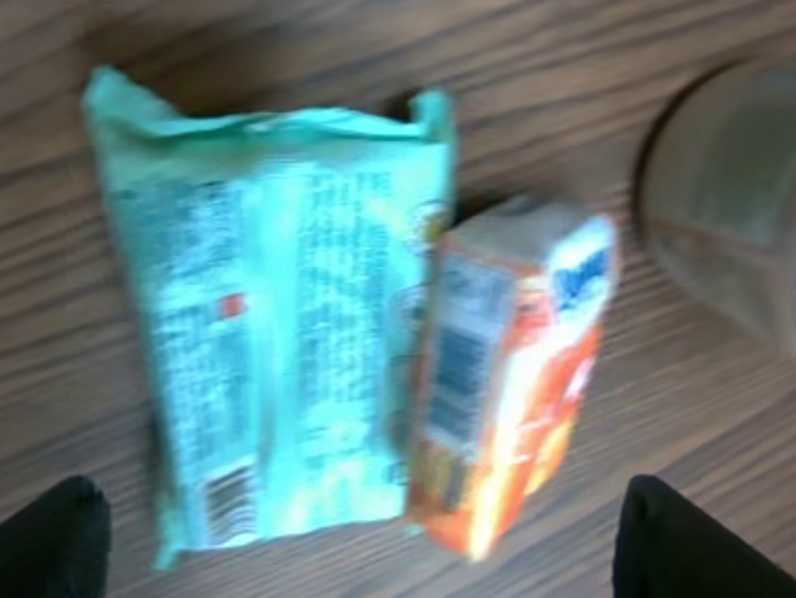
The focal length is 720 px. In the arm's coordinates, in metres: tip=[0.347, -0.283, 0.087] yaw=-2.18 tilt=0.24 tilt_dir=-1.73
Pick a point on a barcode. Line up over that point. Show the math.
Barcode: pixel (228, 490)
Spot straight below the gripper: (278, 309)
Offset right in the picture ~ -0.014 m
Offset up in the picture ~ -0.049 m
Picture right, in the arm's axes = (cos(yaw), sin(yaw)) = (cos(-2.18), sin(-2.18)) = (-0.572, -0.820)
Picture up, in the arm's axes = (-sin(yaw), cos(yaw)) = (0.820, -0.572)
Move = offset right * picture right + offset up * picture up = -0.014 * (-0.572, -0.820) + (-0.049) * (0.820, -0.572) = (-0.032, 0.040) m
Goal = tip + move = (0.347, -0.283) + (-0.032, 0.040) = (0.315, -0.243) m
Distance to move = sqrt((-0.032)**2 + 0.040**2) = 0.051 m
Lined up before moving (within 0.02 m)? 0.051 >= 0.02, so no
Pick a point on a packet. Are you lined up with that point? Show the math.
Packet: pixel (276, 208)
Spot straight below the gripper: (278, 309)
Offset right in the picture ~ 0.000 m
Offset up in the picture ~ 0.024 m
Picture right, in the arm's axes = (cos(yaw), sin(yaw)) = (cos(-2.18), sin(-2.18)) = (-0.572, -0.820)
Picture up, in the arm's axes = (-sin(yaw), cos(yaw)) = (0.820, -0.572)
Move = offset right * picture right + offset up * picture up = 0.000 * (-0.572, -0.820) + 0.024 * (0.820, -0.572) = (0.020, -0.014) m
Goal = tip + move = (0.347, -0.283) + (0.020, -0.014) = (0.367, -0.297) m
Distance to move = sqrt(0.020**2 + (-0.014)**2) = 0.024 m
Lined up (within 0.02 m)? 0.024 >= 0.02, so no
